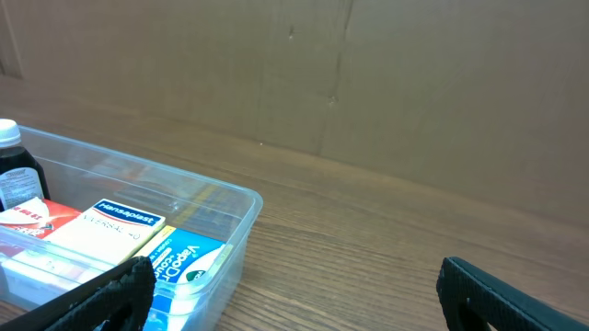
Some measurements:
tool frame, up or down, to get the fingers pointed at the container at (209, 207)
In the gripper's frame, pointing straight at the container at (209, 207) requires the gripper to move down.

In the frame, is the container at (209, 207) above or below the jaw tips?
The container at (209, 207) appears above the jaw tips in the frame.

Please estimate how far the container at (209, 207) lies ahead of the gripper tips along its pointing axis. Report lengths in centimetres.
Depth-wise, along the approach, the container at (209, 207) lies in front of the fingers by 19.1 centimetres.

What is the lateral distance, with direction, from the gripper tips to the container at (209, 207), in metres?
Compared with the fingertips, the container at (209, 207) sits off to the side by 0.087 metres to the left.

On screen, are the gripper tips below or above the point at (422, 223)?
In the frame, the gripper tips are below the point at (422, 223).

